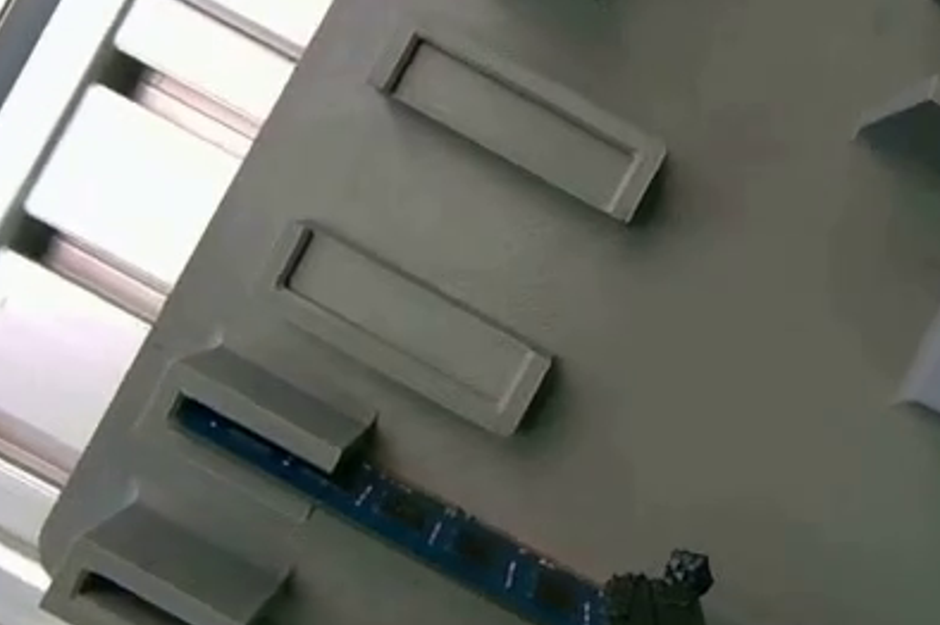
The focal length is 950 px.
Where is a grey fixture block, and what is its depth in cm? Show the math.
Location: (511, 110)
Edges: (393, 46), (648, 185)
Span in the image = √((648 − 393)² + (185 − 46)²) = 290 px
Physical span ≈ 5.6 cm
Depth = focal length × physical span / span in the image = 950 × 5.6 / 290 = 18.3 cm
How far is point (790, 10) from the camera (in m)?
0.195
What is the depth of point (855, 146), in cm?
19.5
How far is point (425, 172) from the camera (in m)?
0.193
